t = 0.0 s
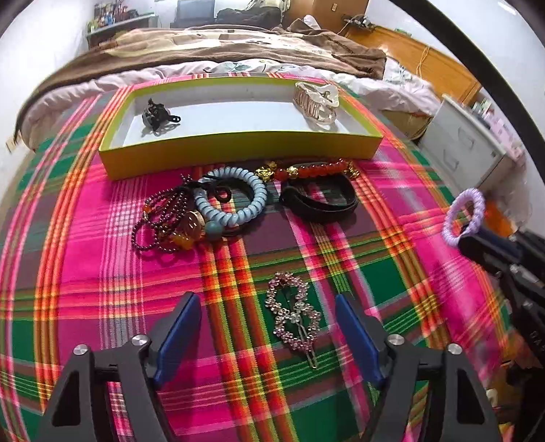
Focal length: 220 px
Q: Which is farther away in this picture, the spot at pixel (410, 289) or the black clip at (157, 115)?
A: The black clip at (157, 115)
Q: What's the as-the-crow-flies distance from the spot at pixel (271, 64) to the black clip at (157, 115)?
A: About 21.5 in
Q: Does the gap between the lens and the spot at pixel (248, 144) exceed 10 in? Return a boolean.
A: False
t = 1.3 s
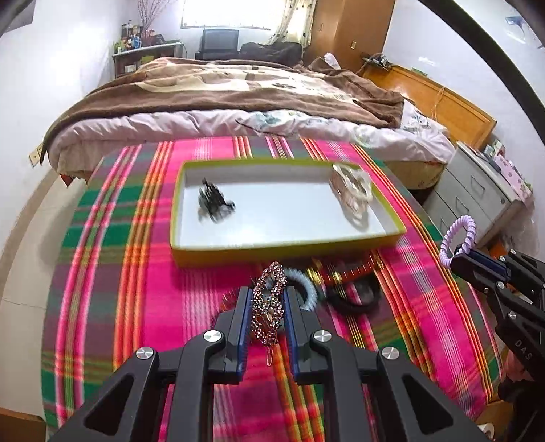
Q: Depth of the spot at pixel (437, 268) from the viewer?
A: About 10.4 in
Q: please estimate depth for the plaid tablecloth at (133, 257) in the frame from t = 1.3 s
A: About 8.1 in
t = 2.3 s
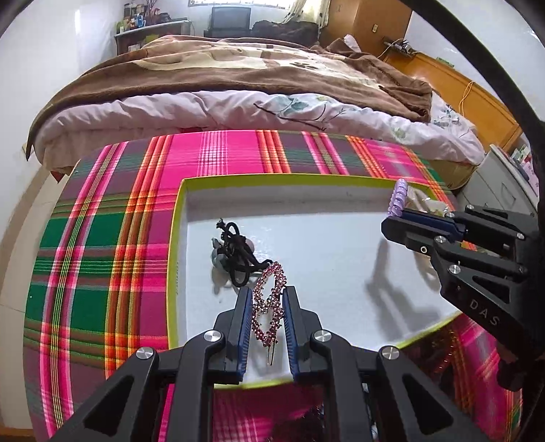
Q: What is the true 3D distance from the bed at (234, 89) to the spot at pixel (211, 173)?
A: About 16.6 in
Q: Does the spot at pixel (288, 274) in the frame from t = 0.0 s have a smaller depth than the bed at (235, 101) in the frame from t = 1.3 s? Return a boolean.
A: True
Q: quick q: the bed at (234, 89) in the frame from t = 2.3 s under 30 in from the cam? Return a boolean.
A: True
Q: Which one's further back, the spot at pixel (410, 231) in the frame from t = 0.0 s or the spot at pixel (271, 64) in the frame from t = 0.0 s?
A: The spot at pixel (271, 64) in the frame from t = 0.0 s
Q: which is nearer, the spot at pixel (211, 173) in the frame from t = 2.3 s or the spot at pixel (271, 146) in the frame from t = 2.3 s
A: The spot at pixel (211, 173) in the frame from t = 2.3 s
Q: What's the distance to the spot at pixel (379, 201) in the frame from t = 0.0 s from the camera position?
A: About 7.8 in
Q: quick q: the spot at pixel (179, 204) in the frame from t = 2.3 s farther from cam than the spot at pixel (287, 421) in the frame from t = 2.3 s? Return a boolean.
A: True
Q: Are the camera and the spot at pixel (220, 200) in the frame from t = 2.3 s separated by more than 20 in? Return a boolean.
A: False
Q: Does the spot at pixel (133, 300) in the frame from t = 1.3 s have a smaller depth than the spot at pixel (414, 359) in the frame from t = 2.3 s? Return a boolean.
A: False
